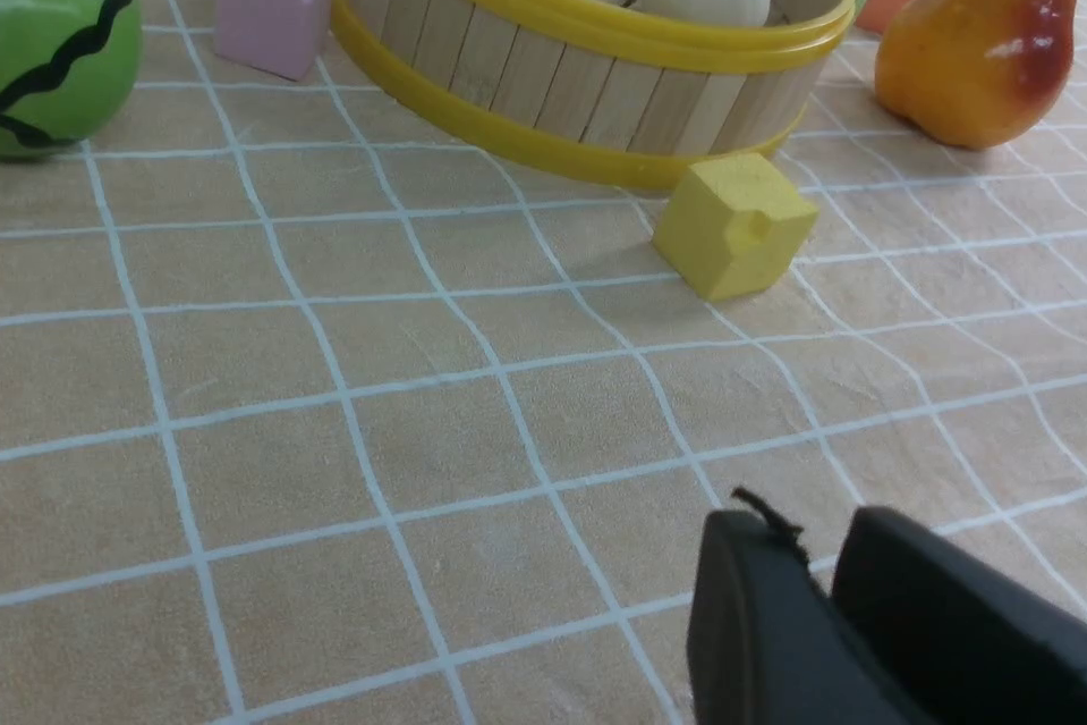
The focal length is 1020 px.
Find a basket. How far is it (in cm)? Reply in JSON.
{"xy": [597, 91], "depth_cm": 35.5}
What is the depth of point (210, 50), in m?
0.380
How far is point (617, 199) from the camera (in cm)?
37.5
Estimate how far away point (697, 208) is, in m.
0.340
